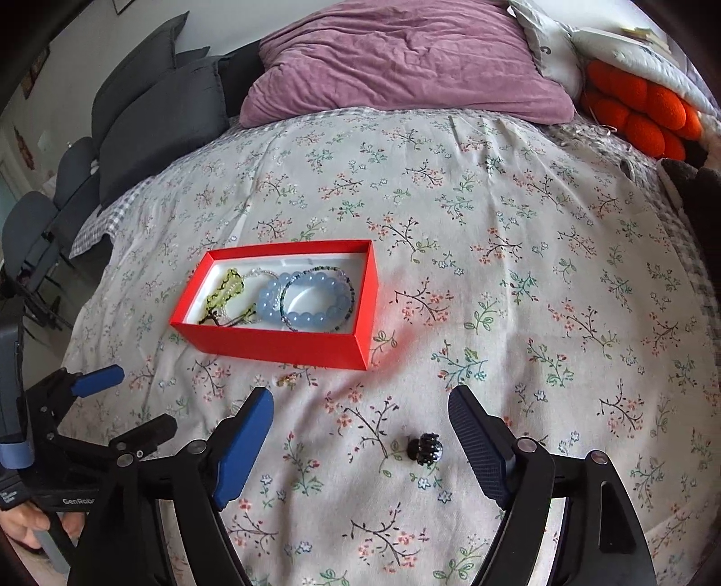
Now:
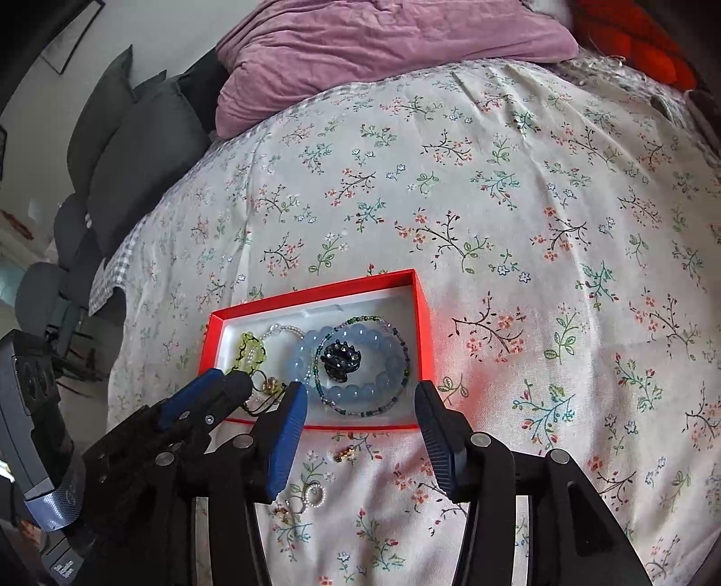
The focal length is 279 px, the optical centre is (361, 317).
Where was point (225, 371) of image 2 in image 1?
[206, 298]
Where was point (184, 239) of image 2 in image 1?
[188, 201]
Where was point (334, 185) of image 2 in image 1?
[328, 184]
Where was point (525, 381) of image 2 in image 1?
[444, 341]
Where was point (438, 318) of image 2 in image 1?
[383, 289]
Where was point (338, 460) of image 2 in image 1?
[280, 384]
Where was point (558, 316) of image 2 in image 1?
[480, 300]
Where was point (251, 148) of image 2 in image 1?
[267, 140]
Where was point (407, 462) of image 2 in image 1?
[338, 390]
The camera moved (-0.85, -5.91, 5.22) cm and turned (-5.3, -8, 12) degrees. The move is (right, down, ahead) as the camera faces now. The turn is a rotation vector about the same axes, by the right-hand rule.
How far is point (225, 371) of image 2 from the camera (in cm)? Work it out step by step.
Same point in image 1: (206, 298)
Lens distortion: too large to triangulate
Estimated depth ~ 21.2 cm
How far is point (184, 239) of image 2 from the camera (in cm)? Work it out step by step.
Same point in image 1: (188, 201)
Lens distortion: too large to triangulate
Estimated depth ~ 40.3 cm
